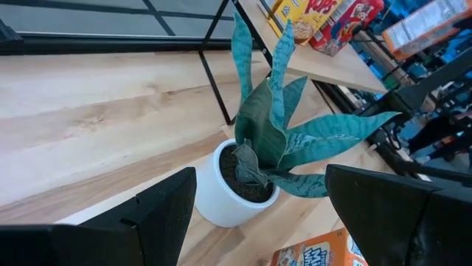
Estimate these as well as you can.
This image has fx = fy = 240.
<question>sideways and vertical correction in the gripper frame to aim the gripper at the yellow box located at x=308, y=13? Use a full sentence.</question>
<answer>Move the gripper 3.9 inches to the right and 4.2 inches up.</answer>
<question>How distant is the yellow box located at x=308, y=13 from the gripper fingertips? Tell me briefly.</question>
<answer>About 13.7 inches straight-line.</answer>
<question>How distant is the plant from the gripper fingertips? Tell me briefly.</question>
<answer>About 3.8 inches straight-line.</answer>
